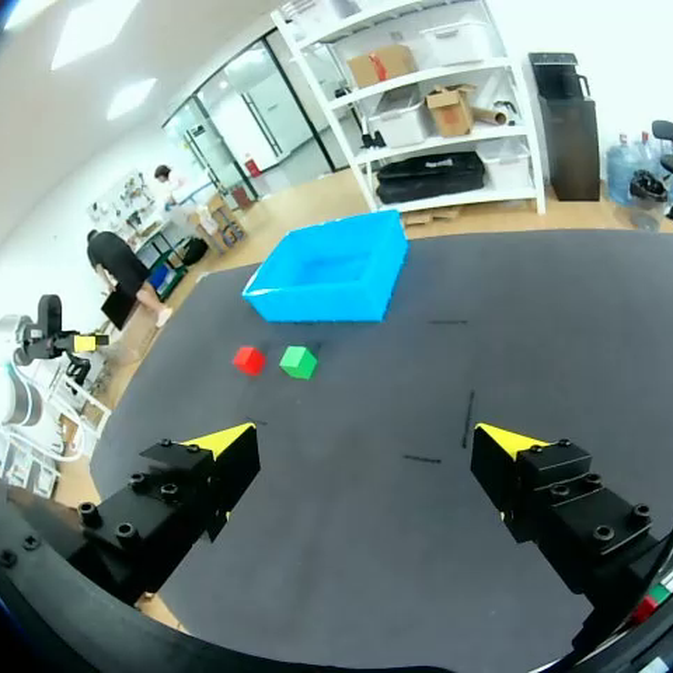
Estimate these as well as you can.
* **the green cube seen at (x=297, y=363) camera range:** 35.5 cm
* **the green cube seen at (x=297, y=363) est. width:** 4.4 cm
